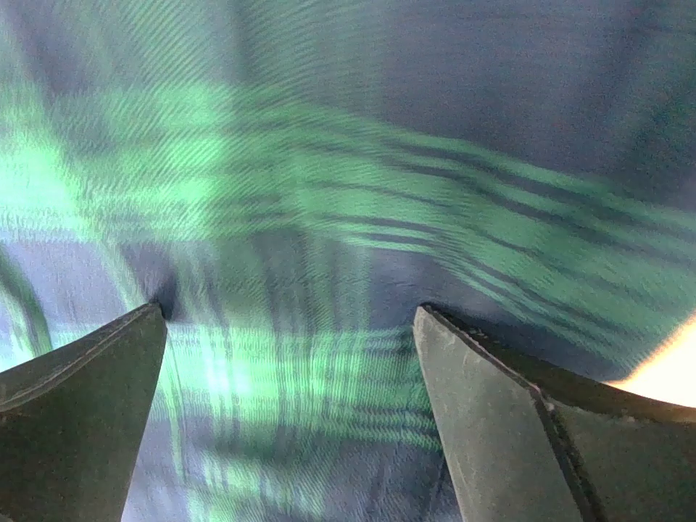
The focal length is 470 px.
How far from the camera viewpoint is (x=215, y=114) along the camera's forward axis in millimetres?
118

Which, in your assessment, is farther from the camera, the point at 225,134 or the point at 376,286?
the point at 376,286

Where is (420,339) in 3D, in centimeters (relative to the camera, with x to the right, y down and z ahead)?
(2.2, 2.5, 15.0)

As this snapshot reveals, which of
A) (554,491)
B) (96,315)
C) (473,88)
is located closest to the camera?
(554,491)

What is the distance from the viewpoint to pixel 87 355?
92mm

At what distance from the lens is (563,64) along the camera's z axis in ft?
0.331

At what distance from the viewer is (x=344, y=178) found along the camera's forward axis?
4.86 inches

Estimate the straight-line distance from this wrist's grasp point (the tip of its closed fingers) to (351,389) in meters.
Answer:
0.038

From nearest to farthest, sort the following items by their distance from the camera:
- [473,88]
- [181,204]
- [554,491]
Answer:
[554,491]
[473,88]
[181,204]

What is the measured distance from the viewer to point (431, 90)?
4.30 inches

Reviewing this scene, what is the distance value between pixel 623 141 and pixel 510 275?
4.1 centimetres

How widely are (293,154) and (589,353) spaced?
0.328 ft

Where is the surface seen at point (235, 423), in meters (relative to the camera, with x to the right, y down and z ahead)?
(-0.046, 0.067, 0.187)

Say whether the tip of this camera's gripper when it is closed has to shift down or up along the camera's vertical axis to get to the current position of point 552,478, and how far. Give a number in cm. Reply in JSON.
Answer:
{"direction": "down", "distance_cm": 1.8}

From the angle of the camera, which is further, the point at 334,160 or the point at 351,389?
the point at 351,389

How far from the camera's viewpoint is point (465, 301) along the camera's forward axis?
0.456 feet

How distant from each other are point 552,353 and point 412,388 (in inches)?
1.78

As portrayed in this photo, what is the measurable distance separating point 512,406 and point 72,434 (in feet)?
0.273

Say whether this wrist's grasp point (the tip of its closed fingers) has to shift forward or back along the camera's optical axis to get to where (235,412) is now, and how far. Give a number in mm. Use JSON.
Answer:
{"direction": "forward", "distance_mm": 35}

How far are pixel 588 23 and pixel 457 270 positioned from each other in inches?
2.52

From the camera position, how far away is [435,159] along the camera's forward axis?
11.8 cm

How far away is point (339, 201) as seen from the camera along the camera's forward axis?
0.416 feet

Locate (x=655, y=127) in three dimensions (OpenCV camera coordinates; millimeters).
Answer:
(65, -28, 106)

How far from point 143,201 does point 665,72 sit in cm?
13.0

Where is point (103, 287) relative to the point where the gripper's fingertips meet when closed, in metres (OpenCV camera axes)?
(-0.068, -0.007, 0.007)

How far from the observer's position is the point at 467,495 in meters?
0.115

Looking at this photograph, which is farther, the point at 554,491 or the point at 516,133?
the point at 516,133
